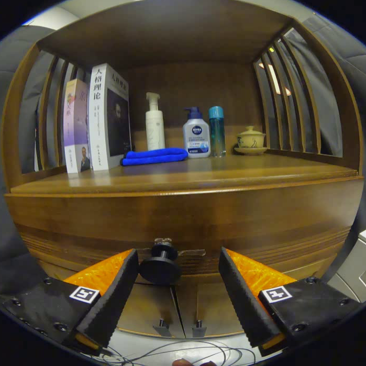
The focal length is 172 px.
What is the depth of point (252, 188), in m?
0.14
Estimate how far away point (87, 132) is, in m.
0.32
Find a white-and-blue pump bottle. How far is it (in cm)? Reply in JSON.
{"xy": [196, 134], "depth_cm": 37.4}
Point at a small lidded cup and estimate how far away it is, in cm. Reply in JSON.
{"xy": [250, 137], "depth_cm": 38.6}
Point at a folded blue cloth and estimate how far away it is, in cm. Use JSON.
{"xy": [154, 156], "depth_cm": 34.2}
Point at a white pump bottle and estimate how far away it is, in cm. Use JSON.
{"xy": [155, 124], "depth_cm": 37.6}
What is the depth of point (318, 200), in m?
0.15
